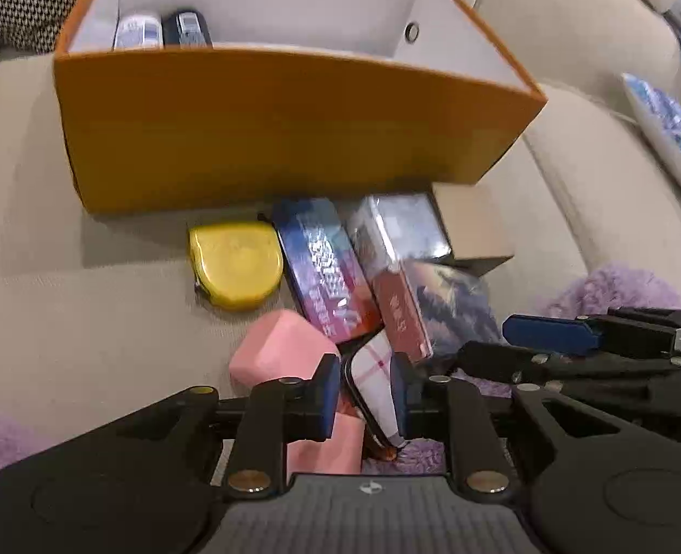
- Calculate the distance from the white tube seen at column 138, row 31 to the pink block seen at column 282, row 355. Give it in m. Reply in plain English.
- Straight-line distance, the white tube seen at column 138, row 31 to the pink block seen at column 282, row 355: 0.288 meters.
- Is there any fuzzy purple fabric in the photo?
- Yes, some fuzzy purple fabric is visible.
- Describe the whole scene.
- Black gripper jaws reach toward a cluster of small objects on a beige, cushioned surface, including pink blocks, small colorful boxes and a rounded yellow item. Behind them is an open orange box with a white interior holding a couple of containers. Fuzzy purple fabric shows around the gripper.
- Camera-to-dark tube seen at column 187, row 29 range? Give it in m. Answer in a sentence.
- The camera sees the dark tube seen at column 187, row 29 at a depth of 0.272 meters.
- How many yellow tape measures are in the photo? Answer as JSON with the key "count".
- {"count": 1}
